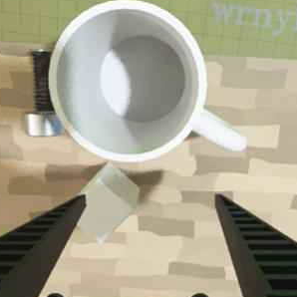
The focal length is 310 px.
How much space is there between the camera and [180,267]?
25.8 centimetres

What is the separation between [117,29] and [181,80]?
64 mm

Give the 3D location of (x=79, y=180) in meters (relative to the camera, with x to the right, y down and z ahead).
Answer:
(-0.054, 0.025, 0.244)

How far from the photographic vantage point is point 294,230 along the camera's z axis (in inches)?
9.65

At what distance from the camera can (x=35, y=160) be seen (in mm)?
242

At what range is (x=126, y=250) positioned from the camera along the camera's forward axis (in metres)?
0.26

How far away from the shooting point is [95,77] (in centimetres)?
20.4

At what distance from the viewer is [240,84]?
0.22 m

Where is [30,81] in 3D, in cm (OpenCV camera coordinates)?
(-8.5, -4.8, 22.8)

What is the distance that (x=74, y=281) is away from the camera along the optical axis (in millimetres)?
266

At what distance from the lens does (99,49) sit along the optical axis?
0.19 meters

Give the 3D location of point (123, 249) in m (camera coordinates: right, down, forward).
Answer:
(-0.020, 0.083, 0.257)

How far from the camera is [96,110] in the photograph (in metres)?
0.18
